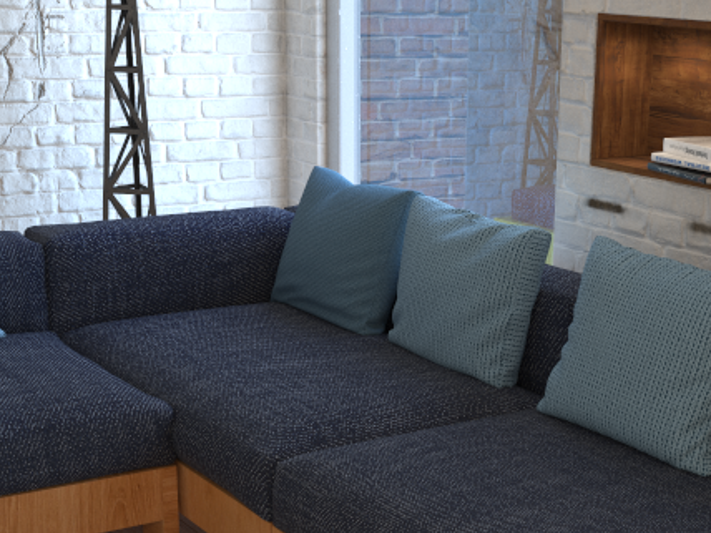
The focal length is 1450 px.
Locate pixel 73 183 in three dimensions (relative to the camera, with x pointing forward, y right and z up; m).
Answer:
(5.05, -0.93, 0.27)

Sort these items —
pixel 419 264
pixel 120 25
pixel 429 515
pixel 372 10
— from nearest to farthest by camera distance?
1. pixel 429 515
2. pixel 419 264
3. pixel 120 25
4. pixel 372 10

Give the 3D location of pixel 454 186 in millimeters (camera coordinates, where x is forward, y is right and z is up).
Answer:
(4681, 320, 251)

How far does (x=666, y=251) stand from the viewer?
344 centimetres

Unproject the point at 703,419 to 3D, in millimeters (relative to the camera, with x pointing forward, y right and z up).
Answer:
(2762, 678, -296)

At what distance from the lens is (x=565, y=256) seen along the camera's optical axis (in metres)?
3.78

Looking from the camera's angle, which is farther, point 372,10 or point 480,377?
point 372,10

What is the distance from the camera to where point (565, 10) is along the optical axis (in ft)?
12.1

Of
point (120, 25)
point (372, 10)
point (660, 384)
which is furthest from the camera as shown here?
point (372, 10)

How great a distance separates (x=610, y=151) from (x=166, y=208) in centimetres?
204

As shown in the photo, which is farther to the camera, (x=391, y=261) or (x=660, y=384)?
(x=391, y=261)

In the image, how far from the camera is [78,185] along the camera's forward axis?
506 centimetres

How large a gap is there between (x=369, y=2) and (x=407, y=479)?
260 centimetres

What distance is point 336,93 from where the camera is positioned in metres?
5.15

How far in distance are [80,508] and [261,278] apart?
118cm

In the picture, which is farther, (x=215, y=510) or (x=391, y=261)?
(x=391, y=261)

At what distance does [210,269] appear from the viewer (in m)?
4.20

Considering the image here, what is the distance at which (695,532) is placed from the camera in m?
2.46

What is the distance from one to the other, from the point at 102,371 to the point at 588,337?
124 cm

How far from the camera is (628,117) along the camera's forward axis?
367 centimetres

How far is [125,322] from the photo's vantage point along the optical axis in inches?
157

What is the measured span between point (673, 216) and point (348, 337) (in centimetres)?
93

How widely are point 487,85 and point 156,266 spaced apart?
1.15 meters
